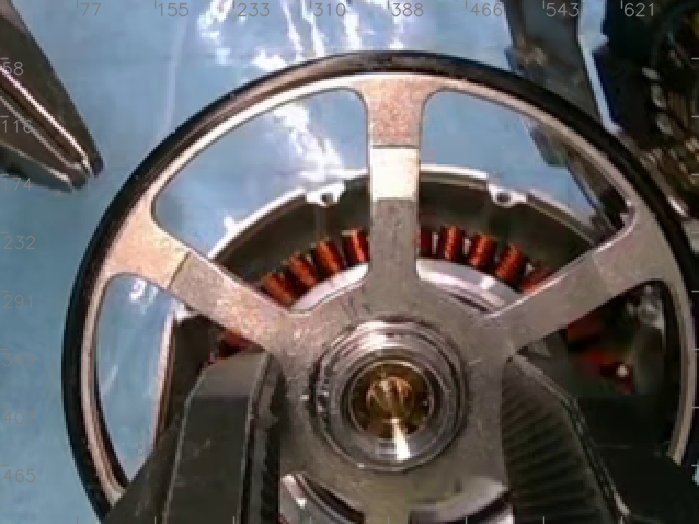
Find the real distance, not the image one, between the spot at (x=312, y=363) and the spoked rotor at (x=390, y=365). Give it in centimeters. Around 0.9cm, point to point.
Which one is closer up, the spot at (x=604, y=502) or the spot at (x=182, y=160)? Going with the spot at (x=604, y=502).
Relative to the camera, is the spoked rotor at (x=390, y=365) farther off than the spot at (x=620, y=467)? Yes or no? yes
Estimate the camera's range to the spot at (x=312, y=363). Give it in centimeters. It's 9.4cm away.
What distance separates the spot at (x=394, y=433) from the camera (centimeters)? I'd estimate 9.4cm.
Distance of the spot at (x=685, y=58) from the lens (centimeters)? I'd estimate 10.7cm.
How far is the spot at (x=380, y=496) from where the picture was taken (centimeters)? The camera is 9.5cm from the spot at (x=380, y=496).
